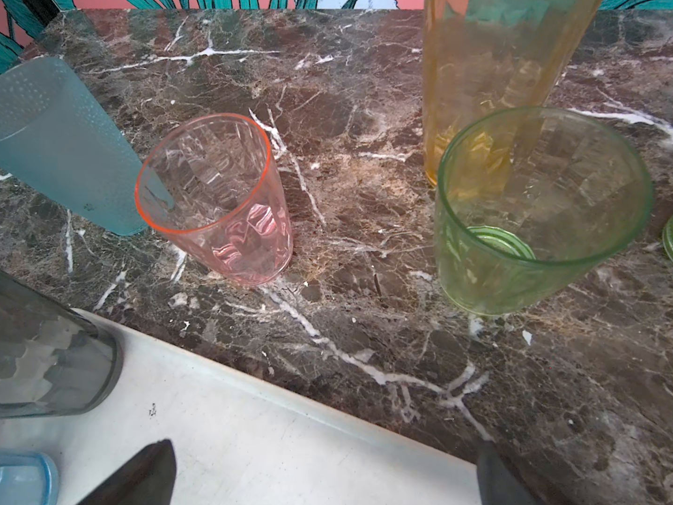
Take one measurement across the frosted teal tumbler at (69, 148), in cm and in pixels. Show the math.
True size ≈ 7.5 cm
Edges: (40, 193), (99, 103)
Size in pixels = √((99 - 40)² + (193 - 103)²) = 108 px
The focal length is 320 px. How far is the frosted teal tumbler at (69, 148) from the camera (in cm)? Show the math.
Depth = focal length × true size / size in pixels = 320 × 7.5 / 108 = 22.2 cm
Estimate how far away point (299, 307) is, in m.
0.236
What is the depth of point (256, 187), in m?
0.169
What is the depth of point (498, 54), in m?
0.150
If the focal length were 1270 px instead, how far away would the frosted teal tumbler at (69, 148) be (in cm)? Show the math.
Depth = focal length × true size / size in pixels = 1270 × 7.5 / 108 = 88.2 cm
